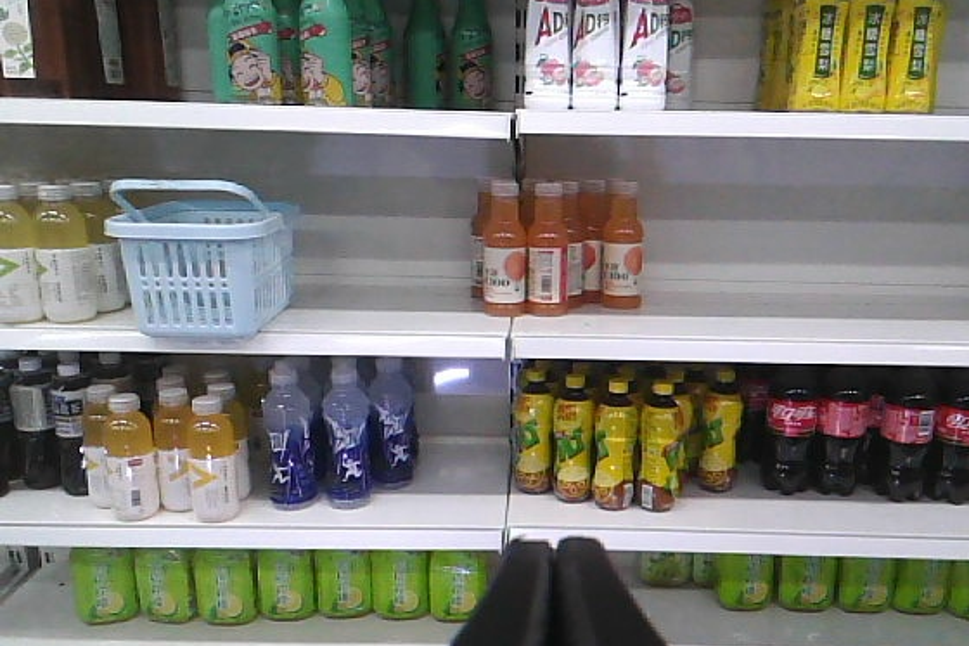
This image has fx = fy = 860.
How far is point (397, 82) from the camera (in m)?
1.40
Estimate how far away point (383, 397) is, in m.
1.35
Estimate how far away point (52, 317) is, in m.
1.17
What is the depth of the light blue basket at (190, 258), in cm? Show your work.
Physical size ≈ 22.8 cm
Edges: (123, 257), (290, 260)
Size in pixels = √((290 - 123)² + (260 - 257)²) = 167 px
Distance = focal length · physical size / size in pixels = 860 · 22.8 / 167 = 117.4 cm
